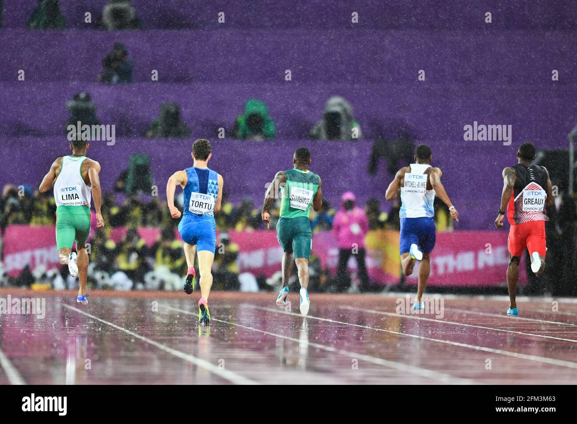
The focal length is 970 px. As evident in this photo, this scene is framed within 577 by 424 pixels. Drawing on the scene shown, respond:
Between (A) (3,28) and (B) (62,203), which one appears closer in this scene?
(B) (62,203)

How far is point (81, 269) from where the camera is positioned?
14.0m

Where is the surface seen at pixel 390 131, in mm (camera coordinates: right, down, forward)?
(2731, -2165, 25984)

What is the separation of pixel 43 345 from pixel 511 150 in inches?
704

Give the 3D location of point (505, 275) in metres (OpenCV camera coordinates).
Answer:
(4.82, 1.42, 21.51)

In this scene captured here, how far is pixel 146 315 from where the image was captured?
531 inches

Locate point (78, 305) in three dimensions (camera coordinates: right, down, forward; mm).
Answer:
(-3341, 1493, 15454)

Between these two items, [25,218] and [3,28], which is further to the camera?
[3,28]

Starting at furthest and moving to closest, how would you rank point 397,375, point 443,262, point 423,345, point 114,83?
point 114,83
point 443,262
point 423,345
point 397,375

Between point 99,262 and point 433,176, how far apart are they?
9.63 metres

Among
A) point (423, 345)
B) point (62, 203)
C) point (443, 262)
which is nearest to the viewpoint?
point (423, 345)

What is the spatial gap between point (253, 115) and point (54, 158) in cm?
524

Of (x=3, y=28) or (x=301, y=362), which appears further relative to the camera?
(x=3, y=28)

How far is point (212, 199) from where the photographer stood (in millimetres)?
11602

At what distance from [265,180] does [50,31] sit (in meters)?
7.68

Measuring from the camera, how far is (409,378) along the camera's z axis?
274 inches

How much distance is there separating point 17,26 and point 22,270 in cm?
948

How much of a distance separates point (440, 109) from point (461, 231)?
5296 millimetres

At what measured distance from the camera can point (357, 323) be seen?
12.5 meters

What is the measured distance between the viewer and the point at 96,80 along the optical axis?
2664 centimetres

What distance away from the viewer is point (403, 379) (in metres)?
6.88

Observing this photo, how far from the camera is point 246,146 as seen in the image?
24.8 m

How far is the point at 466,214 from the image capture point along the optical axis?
2392 centimetres
